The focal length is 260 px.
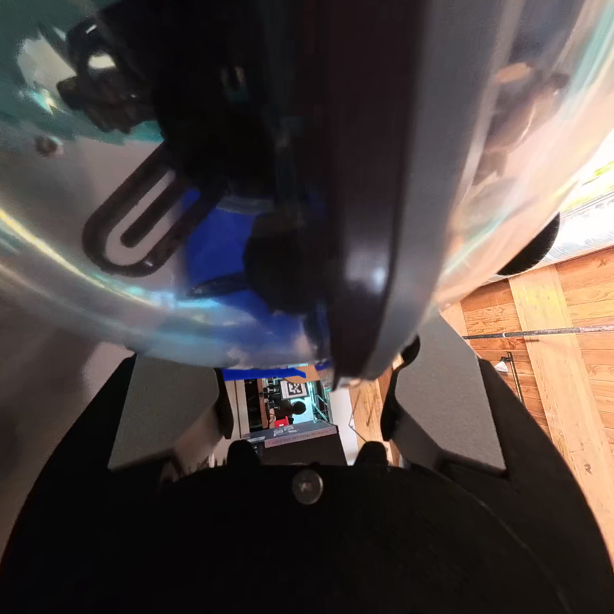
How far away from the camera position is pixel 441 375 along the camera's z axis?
78 millimetres

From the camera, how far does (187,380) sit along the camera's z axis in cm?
7.6

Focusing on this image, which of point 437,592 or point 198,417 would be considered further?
point 198,417

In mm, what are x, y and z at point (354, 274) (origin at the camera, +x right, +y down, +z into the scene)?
(9, -6, 48)

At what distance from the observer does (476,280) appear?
0.208ft

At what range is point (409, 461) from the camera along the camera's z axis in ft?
0.23

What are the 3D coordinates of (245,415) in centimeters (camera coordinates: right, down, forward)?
(-14.3, 25.1, 59.6)

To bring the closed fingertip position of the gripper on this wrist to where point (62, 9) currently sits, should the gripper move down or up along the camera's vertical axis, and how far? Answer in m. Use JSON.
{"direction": "up", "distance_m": 0.022}

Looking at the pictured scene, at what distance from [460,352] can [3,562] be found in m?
0.12

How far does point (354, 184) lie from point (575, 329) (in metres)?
2.58

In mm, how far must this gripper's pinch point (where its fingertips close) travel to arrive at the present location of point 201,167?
112

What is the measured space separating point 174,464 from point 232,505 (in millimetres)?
22

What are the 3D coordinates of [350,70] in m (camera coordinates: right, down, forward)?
(0.005, -0.028, 0.030)

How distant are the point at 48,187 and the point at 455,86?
2.36 inches

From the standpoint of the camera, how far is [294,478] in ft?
0.17

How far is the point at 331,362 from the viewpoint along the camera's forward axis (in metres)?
0.07

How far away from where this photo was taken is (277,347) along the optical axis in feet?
0.20

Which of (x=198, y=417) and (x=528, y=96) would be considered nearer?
(x=528, y=96)

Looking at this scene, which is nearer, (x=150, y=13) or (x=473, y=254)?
(x=150, y=13)

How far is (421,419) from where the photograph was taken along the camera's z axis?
2.58 inches

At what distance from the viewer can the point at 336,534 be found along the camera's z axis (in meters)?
0.04

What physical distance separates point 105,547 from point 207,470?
1.7 centimetres

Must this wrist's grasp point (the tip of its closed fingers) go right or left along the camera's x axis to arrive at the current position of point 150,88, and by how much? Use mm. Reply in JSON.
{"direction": "left", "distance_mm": 21}

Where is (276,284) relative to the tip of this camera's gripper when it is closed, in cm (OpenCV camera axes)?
(-0.6, 1.0, -10.0)

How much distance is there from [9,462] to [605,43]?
0.17 meters
